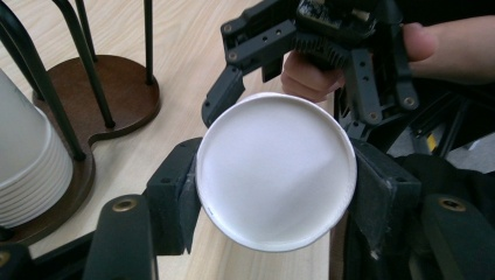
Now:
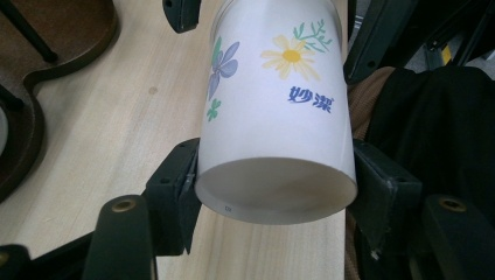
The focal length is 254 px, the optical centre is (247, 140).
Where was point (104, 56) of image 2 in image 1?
[146, 126]
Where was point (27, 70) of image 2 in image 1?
[92, 132]
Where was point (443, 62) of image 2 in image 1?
[429, 149]
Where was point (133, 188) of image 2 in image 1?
hidden
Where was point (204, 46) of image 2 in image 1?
hidden
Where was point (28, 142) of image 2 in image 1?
[84, 186]
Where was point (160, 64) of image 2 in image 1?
[187, 135]
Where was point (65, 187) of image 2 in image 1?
hidden
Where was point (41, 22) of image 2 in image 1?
[107, 99]
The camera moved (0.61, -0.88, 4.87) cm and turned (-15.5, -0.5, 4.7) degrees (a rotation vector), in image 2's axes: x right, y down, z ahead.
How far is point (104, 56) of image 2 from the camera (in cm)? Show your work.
Match in image 1: (146, 126)
Lens distortion: small
With the camera's turn undone = (146, 126) rotated by (15.5, 0.5, -4.7) degrees = (140, 63)
Parallax in x = 140 − 104 = 36 px
Pixels from centre = 140 − 247 = -107 px
Depth = (focal length × move right − pixels from centre × move ahead) ÷ parallax = (254 × 0.61 − (-107) × 4.87) ÷ 36 = (154.94 − (-521.09)) ÷ 36 = 676.03 ÷ 36 = 18.8 cm
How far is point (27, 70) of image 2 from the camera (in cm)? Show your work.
Match in image 1: (92, 132)
Lens distortion: small
With the camera's turn undone = (92, 132) rotated by (15.5, 0.5, -4.7) degrees = (86, 75)
Parallax in x = 86 − 27 = 59 px
Pixels from centre = 86 − 247 = -161 px
Depth = (focal length × move right − pixels from centre × move ahead) ÷ parallax = (254 × 0.61 − (-161) × 4.87) ÷ 59 = (154.94 − (-784.07)) ÷ 59 = 939.01 ÷ 59 = 15.9 cm
